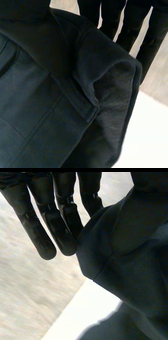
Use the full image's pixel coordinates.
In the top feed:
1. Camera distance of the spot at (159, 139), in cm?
That's 35.1 centimetres.
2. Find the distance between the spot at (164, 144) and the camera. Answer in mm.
About 342 millimetres from the camera.
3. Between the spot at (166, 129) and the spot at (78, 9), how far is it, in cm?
Around 67.0 centimetres.
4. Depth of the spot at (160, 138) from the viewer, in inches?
Somewhere near 14.1 inches.
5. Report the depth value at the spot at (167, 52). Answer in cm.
I'd estimate 55.2 centimetres.
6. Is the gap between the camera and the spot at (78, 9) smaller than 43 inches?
yes
